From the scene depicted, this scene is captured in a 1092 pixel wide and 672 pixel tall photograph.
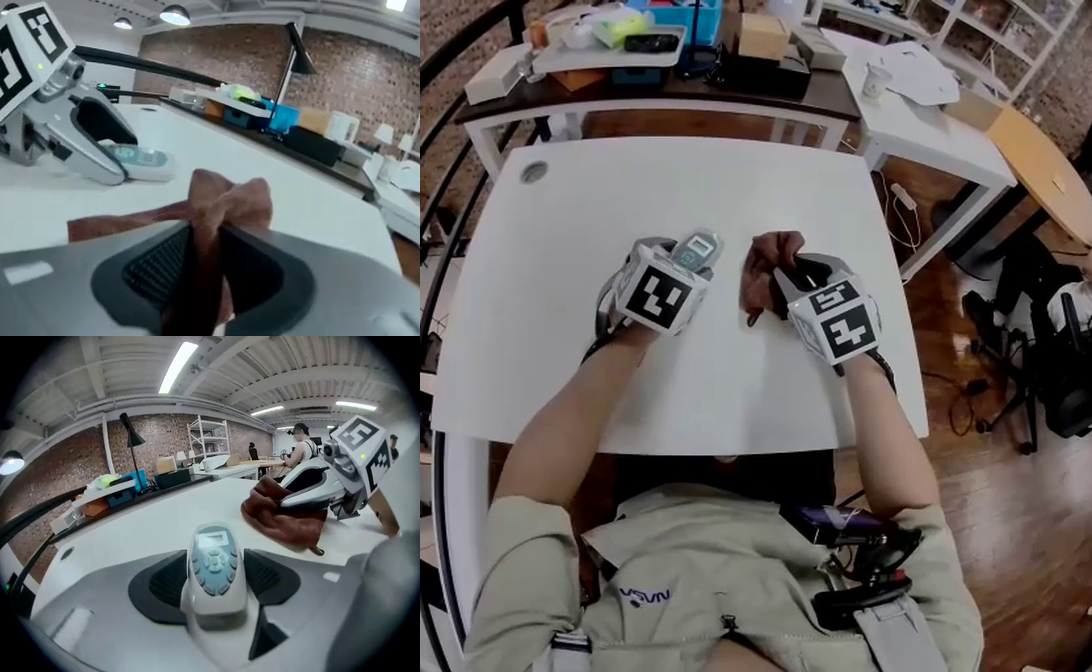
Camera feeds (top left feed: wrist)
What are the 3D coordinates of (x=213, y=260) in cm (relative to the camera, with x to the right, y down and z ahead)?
(0.3, 6.5, 10.9)

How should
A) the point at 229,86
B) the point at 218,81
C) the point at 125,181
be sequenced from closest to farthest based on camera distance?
the point at 125,181 < the point at 229,86 < the point at 218,81

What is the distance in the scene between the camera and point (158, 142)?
302 mm

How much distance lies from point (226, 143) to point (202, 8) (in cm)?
461.2

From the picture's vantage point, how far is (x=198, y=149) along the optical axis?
323mm

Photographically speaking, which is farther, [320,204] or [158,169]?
[320,204]

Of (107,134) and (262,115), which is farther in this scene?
(262,115)

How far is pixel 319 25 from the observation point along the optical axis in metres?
1.723

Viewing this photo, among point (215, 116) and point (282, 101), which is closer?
point (215, 116)

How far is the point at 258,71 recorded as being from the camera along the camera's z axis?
2655 mm

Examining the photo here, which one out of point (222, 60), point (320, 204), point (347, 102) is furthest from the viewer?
point (222, 60)

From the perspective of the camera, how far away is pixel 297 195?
0.253 metres

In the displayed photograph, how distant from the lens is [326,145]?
1.626 ft

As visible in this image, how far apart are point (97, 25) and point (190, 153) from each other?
20.248ft

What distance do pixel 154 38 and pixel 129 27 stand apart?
1.261 m

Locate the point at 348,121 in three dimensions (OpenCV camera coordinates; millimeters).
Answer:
(875, -261, 815)

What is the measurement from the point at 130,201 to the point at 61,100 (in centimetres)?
12.1

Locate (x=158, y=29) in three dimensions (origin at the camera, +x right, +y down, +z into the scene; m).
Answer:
(-1.650, -4.413, 3.921)

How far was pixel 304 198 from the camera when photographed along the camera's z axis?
253 mm

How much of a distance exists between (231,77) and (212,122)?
9.441 feet

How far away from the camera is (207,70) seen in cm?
333.5

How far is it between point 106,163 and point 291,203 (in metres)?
0.245

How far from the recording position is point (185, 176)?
0.221 metres
